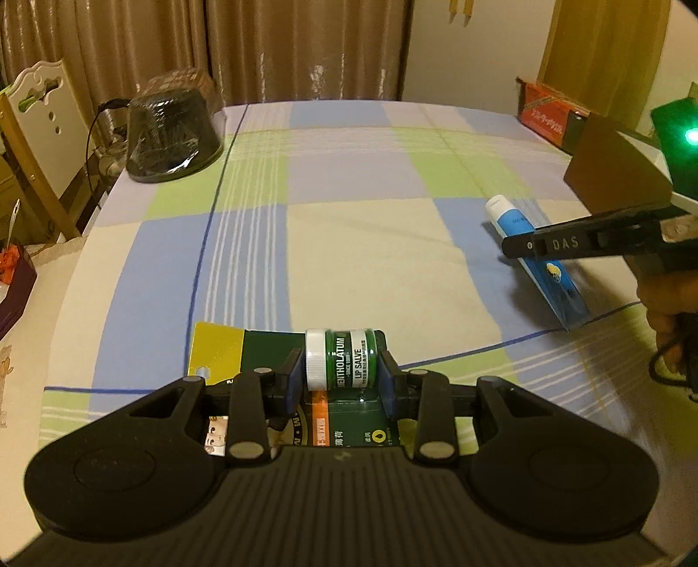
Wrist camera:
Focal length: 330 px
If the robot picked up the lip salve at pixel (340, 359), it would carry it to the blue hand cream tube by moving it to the right in the frame.
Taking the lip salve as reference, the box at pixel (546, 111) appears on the right side in the photo.
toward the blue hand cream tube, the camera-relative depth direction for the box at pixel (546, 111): closer
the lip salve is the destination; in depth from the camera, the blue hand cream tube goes closer
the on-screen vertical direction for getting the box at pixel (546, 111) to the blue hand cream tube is down
